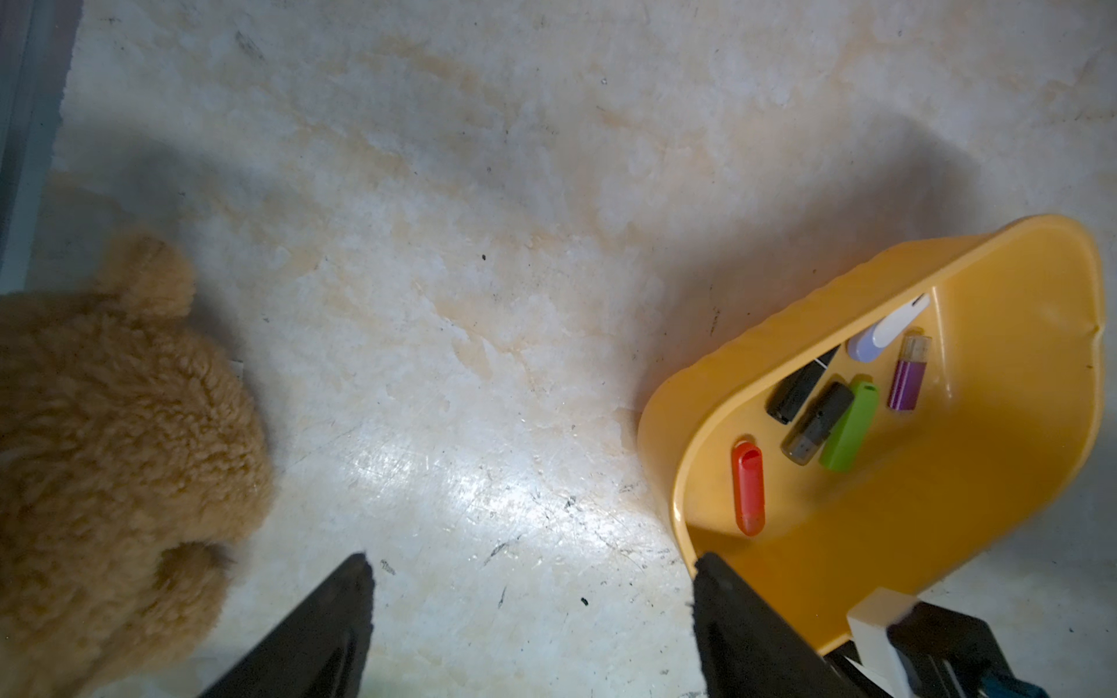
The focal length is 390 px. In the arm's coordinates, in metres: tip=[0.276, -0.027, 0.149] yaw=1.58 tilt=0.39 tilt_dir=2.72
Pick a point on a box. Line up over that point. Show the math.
Box: at (967, 496)
Spot straight below the gripper: (504, 413)
Error right in the picture ≈ 0.261 m
Error up in the picture ≈ -0.042 m
Picture right, in the arm's axes = (cos(yaw), sin(yaw)) = (cos(1.58), sin(1.58)) = (-0.009, 1.000)
Picture up, in the arm's axes = (-sin(yaw), cos(yaw)) = (-1.000, -0.009)
Move = error right × picture right + error up × picture up = 0.261 × (-0.009, 1.000) + (-0.042) × (-1.000, -0.009) = (0.040, 0.261) m
Goal = tip + move = (0.276, -0.027) + (0.040, 0.261) = (0.316, 0.234) m
Length of the move = √(0.040² + 0.261²) = 0.264 m
Already lined up (within 0.02 m)? 0.264 ≥ 0.02, so no
